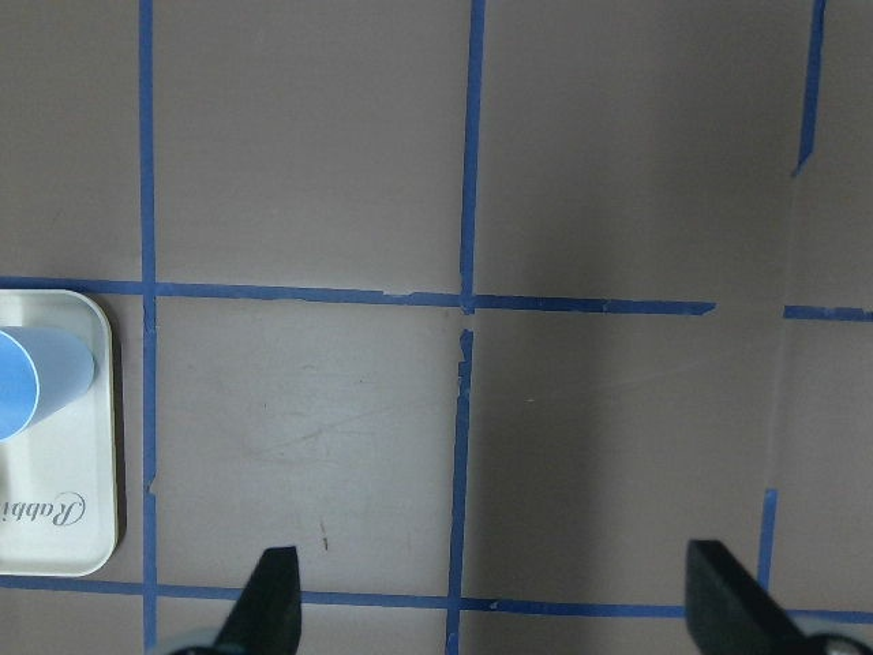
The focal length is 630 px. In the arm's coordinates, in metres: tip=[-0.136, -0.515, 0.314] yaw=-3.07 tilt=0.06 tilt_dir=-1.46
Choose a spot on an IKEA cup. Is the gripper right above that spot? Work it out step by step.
IKEA cup: at (47, 367)
Going straight down, the gripper lands at: (461, 381)
Error right in the image ≈ -0.271 m
Error up in the image ≈ 0.025 m
Image right, in the arm's axes = (cos(yaw), sin(yaw)) = (cos(-3.07), sin(-3.07)) = (-0.997, -0.072)
Image up, in the arm's axes = (-sin(yaw), cos(yaw)) = (0.072, -0.997)
Move = error right · image right + error up · image up = -0.271 · (-0.997, -0.072) + 0.025 · (0.072, -0.997) = (0.272, -0.005) m
New position = tip + move = (-0.136, -0.515) + (0.272, -0.005) = (0.136, -0.520) m
Length of the move = √(0.272² + (-0.005)²) = 0.272 m
Lined up (within 0.02 m)? 0.272 ≥ 0.02, so no
